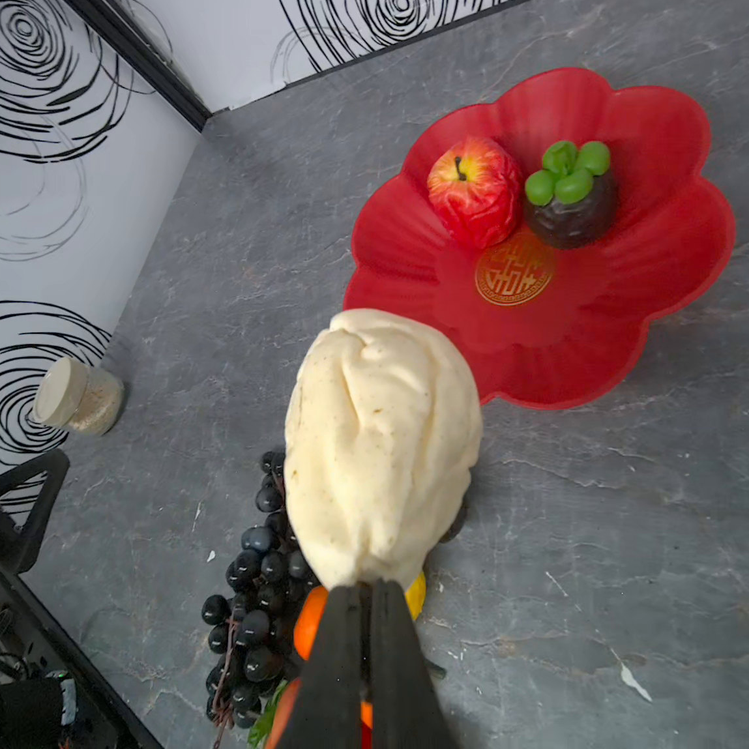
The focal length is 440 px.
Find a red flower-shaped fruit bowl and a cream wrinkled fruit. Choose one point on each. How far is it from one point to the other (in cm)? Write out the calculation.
Red flower-shaped fruit bowl: pixel (543, 315), depth ~ 31.3 cm
Cream wrinkled fruit: pixel (382, 418), depth ~ 10.8 cm
Difference in the image plane ~ 13.1 cm
Depth difference = 31.3 - 10.8 = 20.5 cm
Distance = sqrt(difference in the image plane**2 + depth difference**2) = sqrt(13.1**2 + 20.5**2) = 24.3 cm
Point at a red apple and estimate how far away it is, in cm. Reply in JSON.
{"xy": [474, 176], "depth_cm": 31.0}
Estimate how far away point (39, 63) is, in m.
0.624
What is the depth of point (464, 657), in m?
0.265
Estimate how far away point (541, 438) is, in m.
0.287
